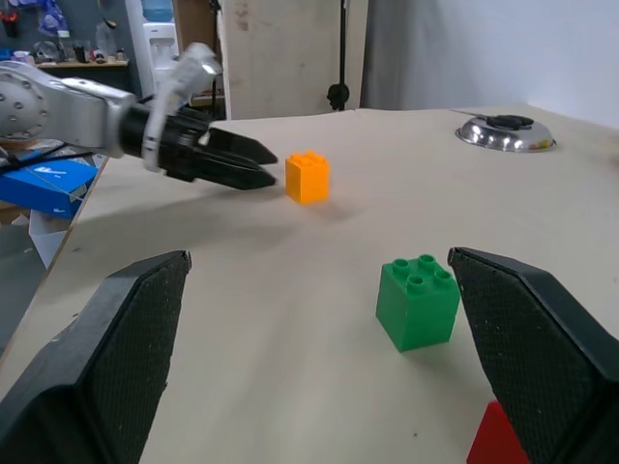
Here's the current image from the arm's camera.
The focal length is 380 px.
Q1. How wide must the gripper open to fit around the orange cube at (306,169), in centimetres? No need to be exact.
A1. roughly 4 centimetres

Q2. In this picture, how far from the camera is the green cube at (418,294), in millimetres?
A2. Its depth is about 197 millimetres.

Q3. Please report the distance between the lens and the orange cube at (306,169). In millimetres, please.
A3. Around 355 millimetres.

